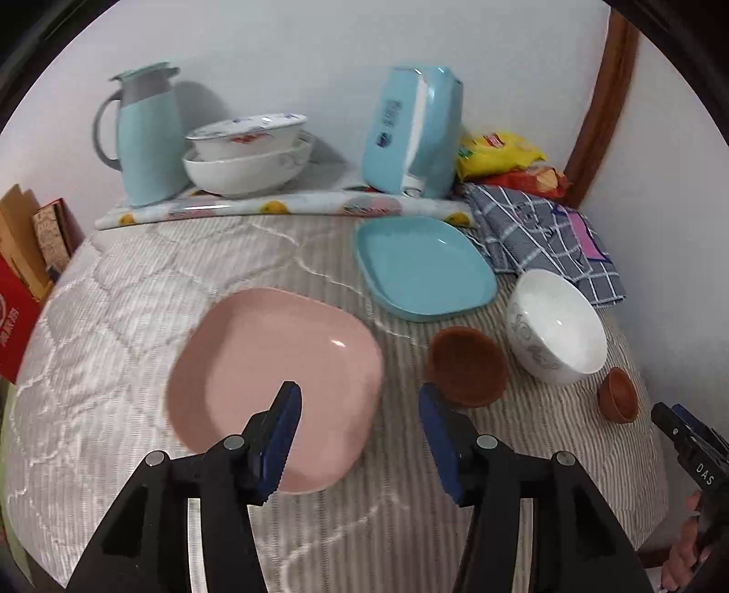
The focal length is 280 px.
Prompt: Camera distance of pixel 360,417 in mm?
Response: 184 millimetres

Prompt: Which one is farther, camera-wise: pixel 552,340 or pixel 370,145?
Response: pixel 370,145

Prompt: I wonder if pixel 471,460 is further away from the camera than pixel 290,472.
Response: nope

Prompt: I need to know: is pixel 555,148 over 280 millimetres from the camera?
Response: yep

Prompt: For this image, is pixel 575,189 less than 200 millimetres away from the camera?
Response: nope

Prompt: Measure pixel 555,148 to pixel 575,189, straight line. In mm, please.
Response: 113 millimetres

